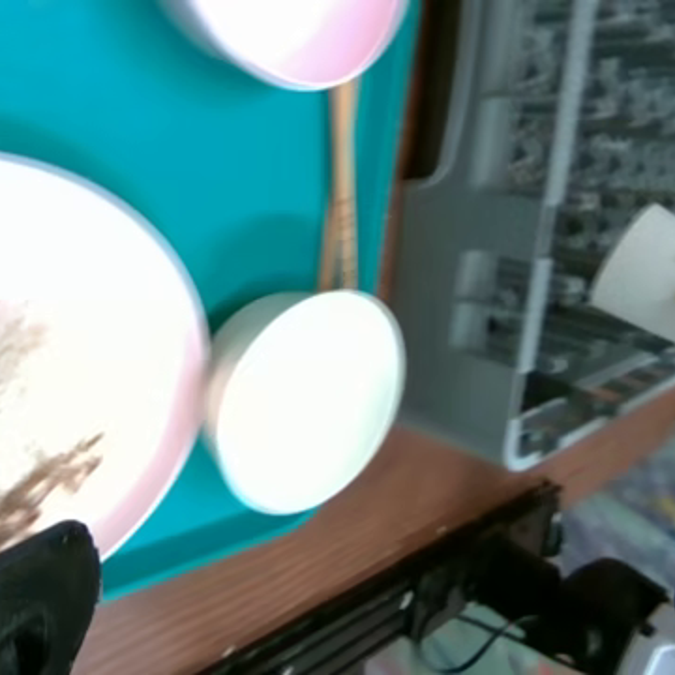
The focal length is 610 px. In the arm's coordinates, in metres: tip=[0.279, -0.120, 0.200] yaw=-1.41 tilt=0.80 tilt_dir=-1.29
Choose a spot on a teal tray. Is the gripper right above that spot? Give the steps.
Teal tray: pixel (70, 83)
Going straight down, the gripper lands at: (4, 286)
Error right in the image ≈ 0.038 m
Error up in the image ≈ 0.071 m
Image right, in the arm's axes = (cos(yaw), sin(yaw)) = (cos(-1.41), sin(-1.41)) = (0.160, -0.987)
Image up, in the arm's axes = (-sin(yaw), cos(yaw)) = (0.987, 0.160)
Move = error right × image right + error up × image up = 0.038 × (0.160, -0.987) + 0.071 × (0.987, 0.160) = (0.076, -0.026) m
Goal = tip + move = (0.279, -0.120) + (0.076, -0.026) = (0.355, -0.146) m
Distance to move = √(0.076² + (-0.026)²) = 0.080 m
Lined up (within 0.02 m)? 0.080 ≥ 0.02, so no
